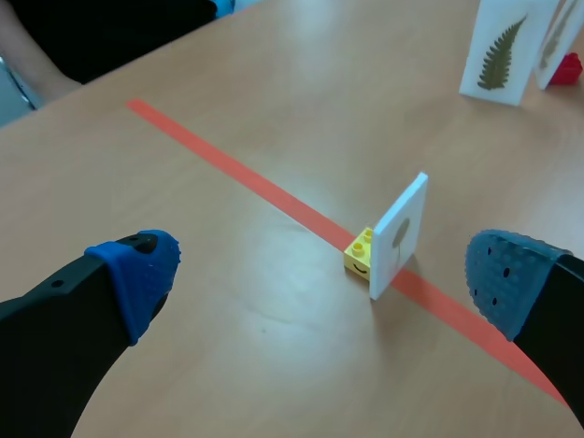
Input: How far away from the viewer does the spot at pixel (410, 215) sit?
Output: 24.1 centimetres
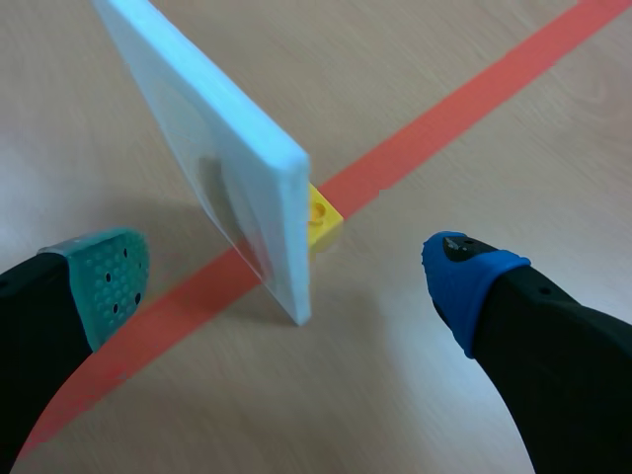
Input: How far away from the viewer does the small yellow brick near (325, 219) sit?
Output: 15.2 centimetres
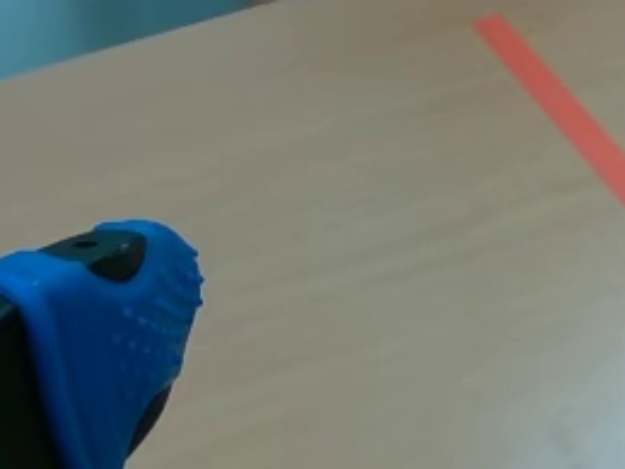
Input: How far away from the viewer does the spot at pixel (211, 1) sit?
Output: 109.2 centimetres
